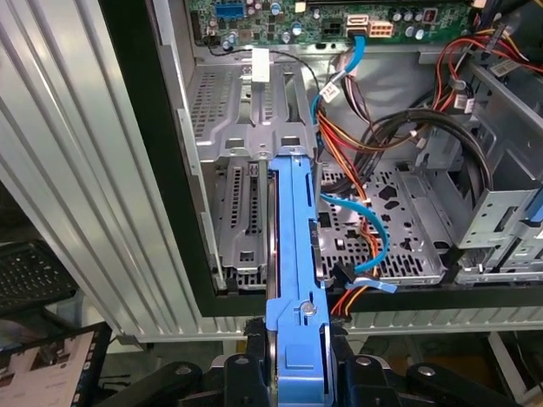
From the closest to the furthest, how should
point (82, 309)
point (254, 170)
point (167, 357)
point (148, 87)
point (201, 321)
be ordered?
point (148, 87)
point (254, 170)
point (201, 321)
point (82, 309)
point (167, 357)

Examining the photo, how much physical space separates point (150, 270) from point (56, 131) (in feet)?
0.879

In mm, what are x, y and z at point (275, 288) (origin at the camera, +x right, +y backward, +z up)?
(2, -149, -37)

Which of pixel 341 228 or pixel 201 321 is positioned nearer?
pixel 341 228

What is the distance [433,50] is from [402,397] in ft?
1.028

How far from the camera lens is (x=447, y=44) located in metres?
0.290

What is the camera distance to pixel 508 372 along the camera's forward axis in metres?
1.659

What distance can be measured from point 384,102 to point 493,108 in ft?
0.349

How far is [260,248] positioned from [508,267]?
218 mm

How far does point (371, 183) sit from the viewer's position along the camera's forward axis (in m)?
0.396

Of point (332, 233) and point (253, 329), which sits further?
point (332, 233)

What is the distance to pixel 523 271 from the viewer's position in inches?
11.63

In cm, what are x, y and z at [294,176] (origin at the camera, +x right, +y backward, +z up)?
(1.3, -19.4, 1.5)

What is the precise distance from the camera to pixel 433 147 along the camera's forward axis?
33.2 centimetres

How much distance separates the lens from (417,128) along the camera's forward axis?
12.68 inches

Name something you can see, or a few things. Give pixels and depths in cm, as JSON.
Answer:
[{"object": "metal drive cage", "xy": [241, 212], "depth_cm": 33.9}]

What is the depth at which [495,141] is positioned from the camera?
10.81 inches

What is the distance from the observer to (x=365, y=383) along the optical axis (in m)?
0.094
